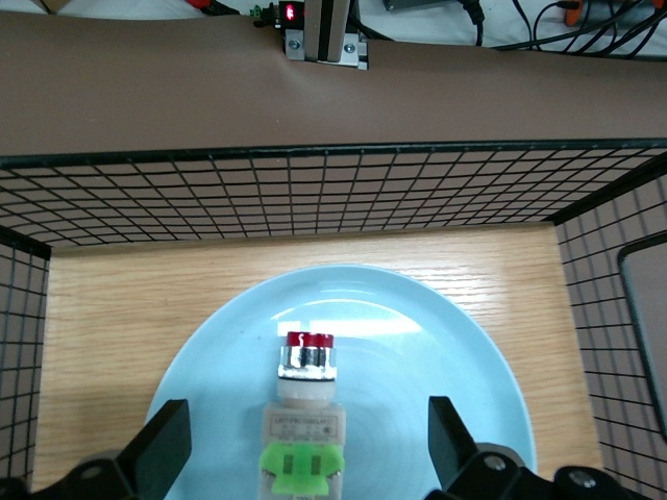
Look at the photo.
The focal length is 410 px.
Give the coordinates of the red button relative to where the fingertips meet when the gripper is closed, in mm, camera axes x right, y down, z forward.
(-4, 6, 23)

